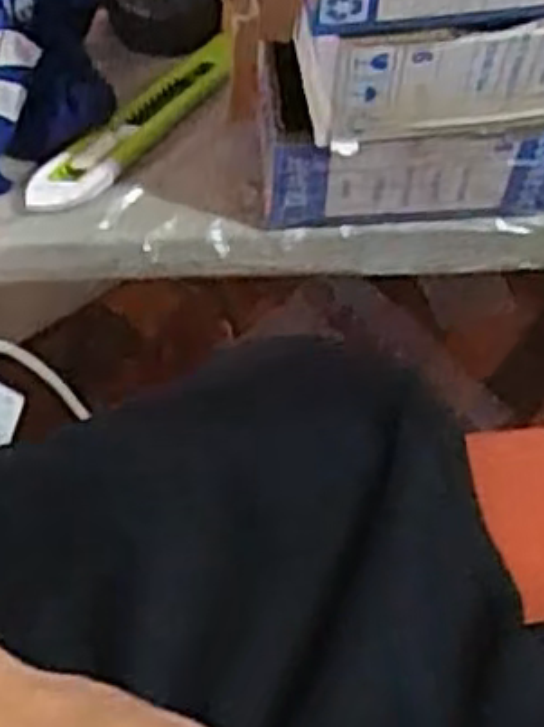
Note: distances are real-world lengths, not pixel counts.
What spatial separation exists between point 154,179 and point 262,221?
0.064m

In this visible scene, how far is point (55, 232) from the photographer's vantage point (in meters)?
0.608

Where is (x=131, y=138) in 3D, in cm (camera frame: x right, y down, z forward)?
(-7.7, -12.4, 62.7)

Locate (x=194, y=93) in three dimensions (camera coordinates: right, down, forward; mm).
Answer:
(-44, -154, 649)

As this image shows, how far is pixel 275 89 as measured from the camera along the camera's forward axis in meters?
0.580

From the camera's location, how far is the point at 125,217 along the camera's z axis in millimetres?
610

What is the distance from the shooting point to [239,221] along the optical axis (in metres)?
0.615

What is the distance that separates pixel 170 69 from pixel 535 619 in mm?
408

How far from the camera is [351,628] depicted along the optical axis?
0.367m

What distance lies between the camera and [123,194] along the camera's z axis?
0.614m

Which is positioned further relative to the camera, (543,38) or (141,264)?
(141,264)

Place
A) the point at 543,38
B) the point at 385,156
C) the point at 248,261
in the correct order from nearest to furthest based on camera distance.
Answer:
the point at 543,38 → the point at 385,156 → the point at 248,261

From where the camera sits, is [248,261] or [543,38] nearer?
[543,38]

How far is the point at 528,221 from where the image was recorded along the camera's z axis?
24.39 inches

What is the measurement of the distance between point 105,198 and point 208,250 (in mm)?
61

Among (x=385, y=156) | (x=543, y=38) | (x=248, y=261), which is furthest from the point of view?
(x=248, y=261)

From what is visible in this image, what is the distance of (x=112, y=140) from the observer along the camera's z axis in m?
0.622

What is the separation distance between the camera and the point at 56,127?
0.625 metres

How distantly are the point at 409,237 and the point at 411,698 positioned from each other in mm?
315

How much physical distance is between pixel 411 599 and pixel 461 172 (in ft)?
0.883

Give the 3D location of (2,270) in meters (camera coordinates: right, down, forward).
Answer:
(-0.145, -0.051, 0.627)

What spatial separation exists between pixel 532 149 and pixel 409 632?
285 mm
